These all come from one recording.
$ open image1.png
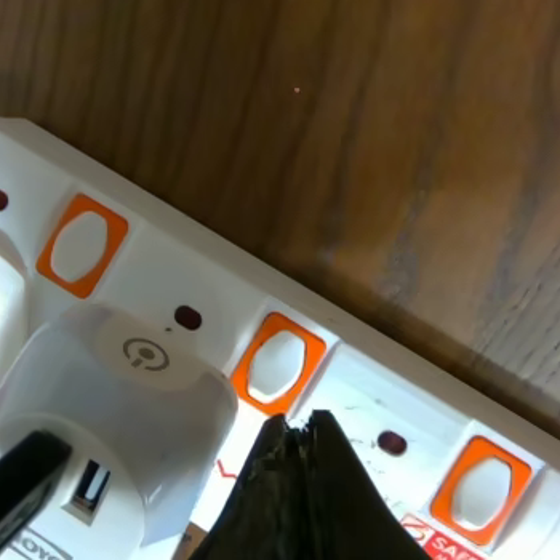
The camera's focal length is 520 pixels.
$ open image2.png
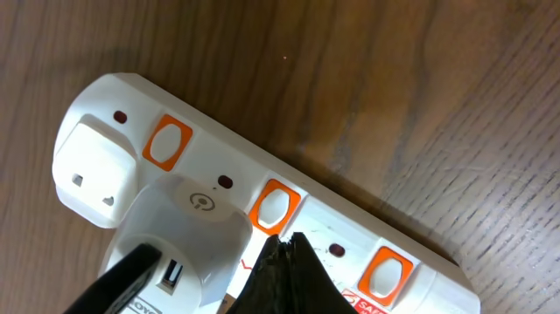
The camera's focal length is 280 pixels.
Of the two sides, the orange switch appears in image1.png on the left.
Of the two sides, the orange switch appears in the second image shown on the left.
